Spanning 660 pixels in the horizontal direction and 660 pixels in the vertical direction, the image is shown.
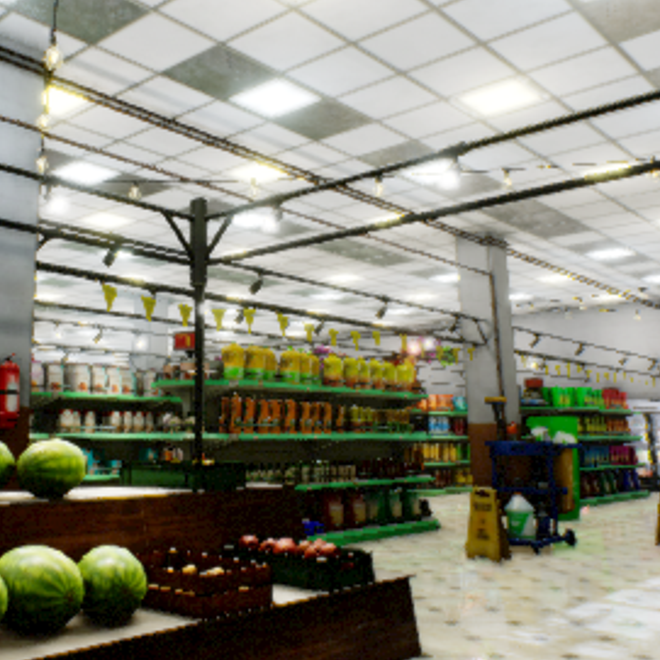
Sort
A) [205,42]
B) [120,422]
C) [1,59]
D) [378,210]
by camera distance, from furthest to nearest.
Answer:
[378,210]
[120,422]
[205,42]
[1,59]

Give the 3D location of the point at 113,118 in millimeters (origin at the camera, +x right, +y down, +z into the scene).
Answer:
(-2593, -2525, 8779)

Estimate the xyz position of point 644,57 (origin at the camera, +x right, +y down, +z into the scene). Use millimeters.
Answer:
(3040, -2756, 8230)

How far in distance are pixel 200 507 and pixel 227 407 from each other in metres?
4.03

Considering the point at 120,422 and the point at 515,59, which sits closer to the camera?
the point at 515,59

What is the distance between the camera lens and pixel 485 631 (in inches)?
228

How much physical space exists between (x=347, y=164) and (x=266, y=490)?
6380mm

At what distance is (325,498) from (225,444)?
6.04 ft

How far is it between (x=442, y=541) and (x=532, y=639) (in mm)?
5037

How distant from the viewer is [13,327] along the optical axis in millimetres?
6598

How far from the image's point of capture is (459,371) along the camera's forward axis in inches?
1014

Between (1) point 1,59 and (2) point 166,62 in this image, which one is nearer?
(1) point 1,59

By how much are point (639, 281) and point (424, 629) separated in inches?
643

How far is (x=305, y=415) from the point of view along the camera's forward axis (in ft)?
32.7

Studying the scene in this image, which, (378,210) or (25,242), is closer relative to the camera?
(25,242)

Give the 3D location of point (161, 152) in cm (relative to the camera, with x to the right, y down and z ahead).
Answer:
(-227, -238, 997)

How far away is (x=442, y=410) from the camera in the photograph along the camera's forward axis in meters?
19.9

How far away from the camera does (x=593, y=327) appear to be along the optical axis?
2405 cm

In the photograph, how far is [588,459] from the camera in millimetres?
17126

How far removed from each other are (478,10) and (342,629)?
5.30 metres

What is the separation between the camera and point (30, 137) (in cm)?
690

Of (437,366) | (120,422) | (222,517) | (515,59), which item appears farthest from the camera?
(437,366)

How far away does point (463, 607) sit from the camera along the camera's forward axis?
6.58 m
